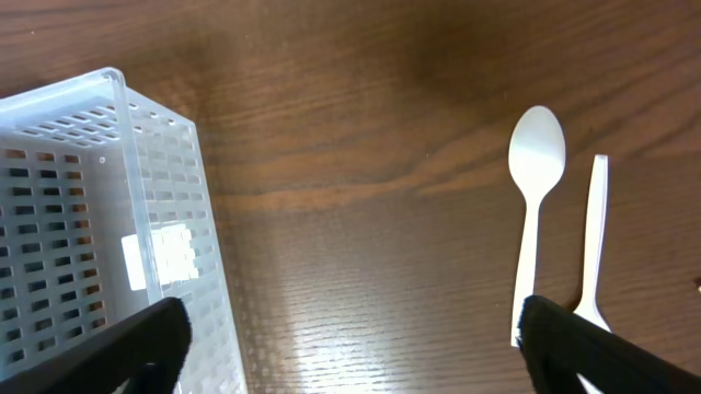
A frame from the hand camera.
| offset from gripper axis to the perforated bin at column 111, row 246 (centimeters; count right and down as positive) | (-19.9, 9.0) |
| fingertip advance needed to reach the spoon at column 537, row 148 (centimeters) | 16.6 |
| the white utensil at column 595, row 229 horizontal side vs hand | right |
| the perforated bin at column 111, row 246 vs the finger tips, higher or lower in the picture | higher |
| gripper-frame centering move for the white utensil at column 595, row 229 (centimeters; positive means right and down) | (16.9, 5.0) |
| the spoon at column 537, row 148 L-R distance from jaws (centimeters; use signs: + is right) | 13.1 |
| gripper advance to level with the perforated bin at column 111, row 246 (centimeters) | 17.7 |
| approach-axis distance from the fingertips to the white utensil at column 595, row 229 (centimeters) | 13.9 |
